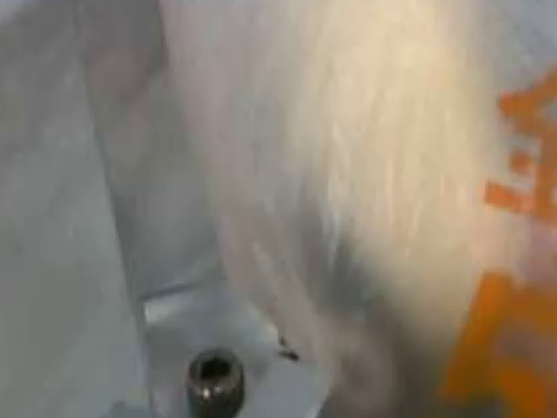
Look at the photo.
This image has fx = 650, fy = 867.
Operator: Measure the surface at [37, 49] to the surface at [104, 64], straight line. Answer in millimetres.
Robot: 22 millimetres
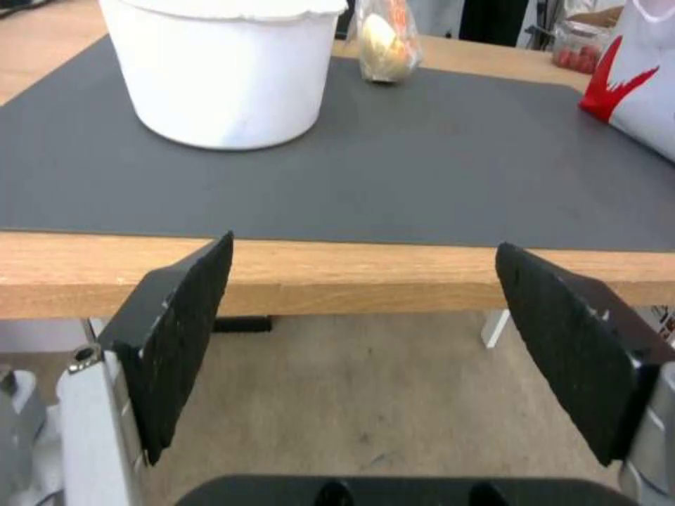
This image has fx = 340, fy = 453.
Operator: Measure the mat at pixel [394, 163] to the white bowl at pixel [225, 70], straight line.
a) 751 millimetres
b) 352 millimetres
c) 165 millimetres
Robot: c
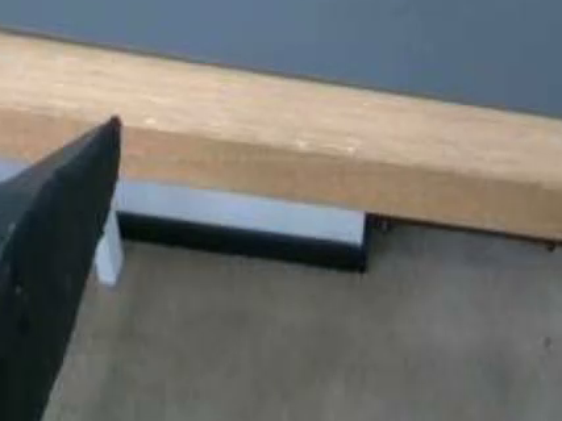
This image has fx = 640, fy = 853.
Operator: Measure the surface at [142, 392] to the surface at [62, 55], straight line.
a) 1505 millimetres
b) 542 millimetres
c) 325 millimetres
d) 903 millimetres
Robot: d
